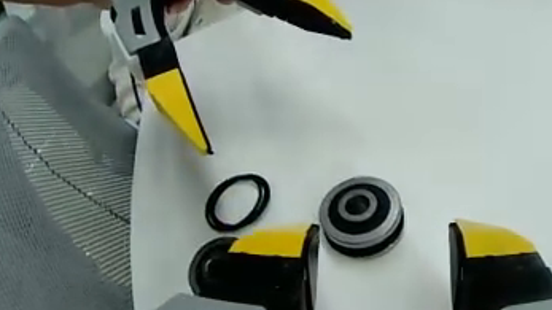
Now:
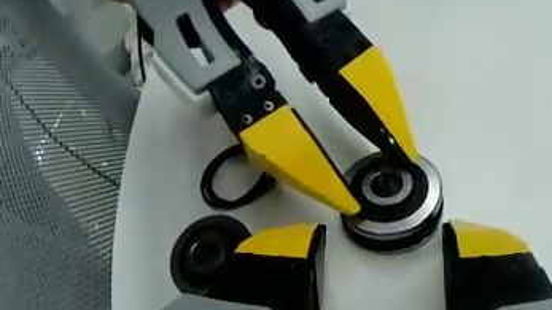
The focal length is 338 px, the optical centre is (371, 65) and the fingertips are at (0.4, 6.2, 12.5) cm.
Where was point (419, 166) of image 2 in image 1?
[383, 189]
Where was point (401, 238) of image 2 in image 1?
[371, 246]
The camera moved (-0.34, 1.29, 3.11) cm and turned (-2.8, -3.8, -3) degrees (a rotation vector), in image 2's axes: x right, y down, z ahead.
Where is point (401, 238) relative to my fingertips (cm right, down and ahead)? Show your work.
Same point in image 1: (371, 246)
Lens distortion: too large to triangulate
Depth by eye ≈ 11.4 cm
Right of the camera ≈ 1.1 cm
Down from the camera ≈ 6.5 cm
Offset = (right, down, depth) - fingertips = (1.1, 6.5, 11.4) - (0.4, 6.2, 12.5) = (0.7, 0.3, -1.1) cm
Between the fingers? yes
